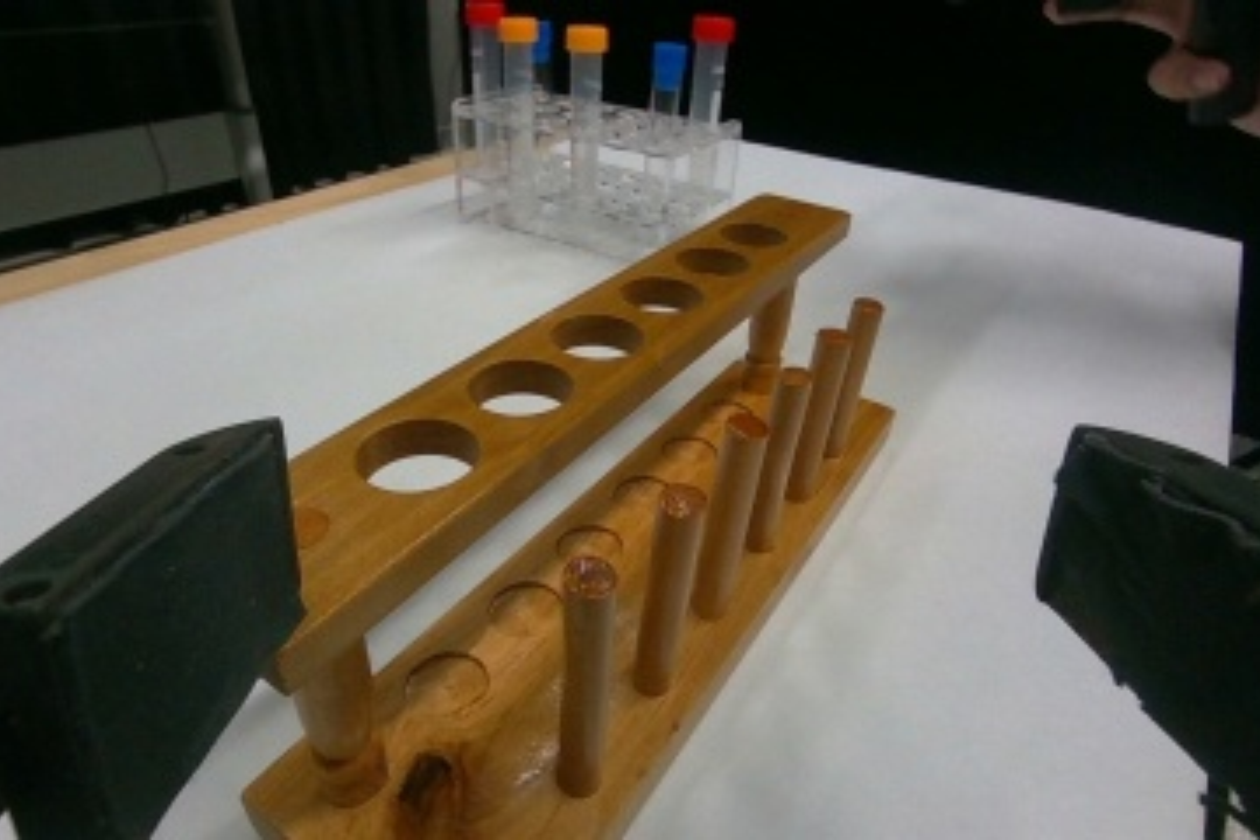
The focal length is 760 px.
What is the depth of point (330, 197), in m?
0.589
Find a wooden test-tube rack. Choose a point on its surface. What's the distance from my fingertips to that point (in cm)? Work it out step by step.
Where the fingertips would meet: pixel (664, 464), depth ≈ 11.2 cm
Wooden test-tube rack: pixel (421, 757), depth ≈ 16.2 cm
Ahead = object depth - fingertip depth = 16.2 - 11.2 = 5.0 cm
Right of the fingertips ≈ -4.7 cm
Down from the fingertips ≈ 6.6 cm
Distance = sqrt(ahead^2 + right^2 + down^2) = sqrt(5.0^2 + (-4.7)^2 + 6.6^2) = 9.5 cm
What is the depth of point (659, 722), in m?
0.173
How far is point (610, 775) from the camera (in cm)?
16.2
